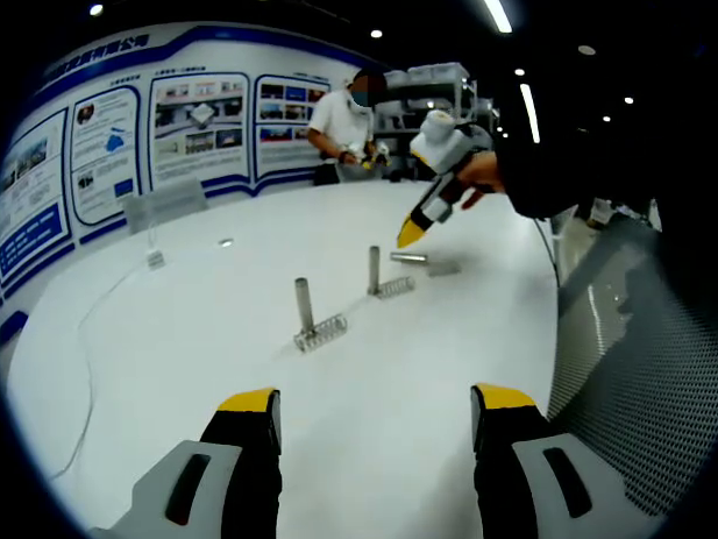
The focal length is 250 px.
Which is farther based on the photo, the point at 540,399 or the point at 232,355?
the point at 232,355

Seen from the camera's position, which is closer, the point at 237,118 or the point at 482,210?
the point at 482,210

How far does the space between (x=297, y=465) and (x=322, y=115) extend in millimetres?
1691

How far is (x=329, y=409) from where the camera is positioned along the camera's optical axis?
15.6 centimetres

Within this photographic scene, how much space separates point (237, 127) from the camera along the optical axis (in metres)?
1.776

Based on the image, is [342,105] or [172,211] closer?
[172,211]

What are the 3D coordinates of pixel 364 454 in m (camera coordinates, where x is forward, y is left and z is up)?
(0.123, -0.002, -0.116)

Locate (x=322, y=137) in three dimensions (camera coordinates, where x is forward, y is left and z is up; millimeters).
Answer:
(1396, 236, 833)

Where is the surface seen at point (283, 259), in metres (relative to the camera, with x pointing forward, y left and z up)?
(0.396, 0.126, 0.018)

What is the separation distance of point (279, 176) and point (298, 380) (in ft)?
8.173

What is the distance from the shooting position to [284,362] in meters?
0.196

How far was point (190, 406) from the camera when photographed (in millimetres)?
140

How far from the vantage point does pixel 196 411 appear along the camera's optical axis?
138 mm

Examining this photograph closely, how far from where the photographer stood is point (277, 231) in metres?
0.545

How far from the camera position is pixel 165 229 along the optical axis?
65.3cm

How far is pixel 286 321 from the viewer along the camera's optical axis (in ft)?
0.814

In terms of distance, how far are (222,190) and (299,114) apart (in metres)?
1.125

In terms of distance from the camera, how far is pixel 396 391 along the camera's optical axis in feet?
0.556

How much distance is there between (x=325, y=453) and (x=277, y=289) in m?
0.222

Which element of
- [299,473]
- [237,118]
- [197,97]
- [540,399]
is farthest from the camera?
[237,118]

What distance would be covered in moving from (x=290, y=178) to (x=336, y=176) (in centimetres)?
108.9

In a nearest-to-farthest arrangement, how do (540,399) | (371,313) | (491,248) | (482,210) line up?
(540,399), (371,313), (491,248), (482,210)

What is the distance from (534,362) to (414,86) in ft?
9.132
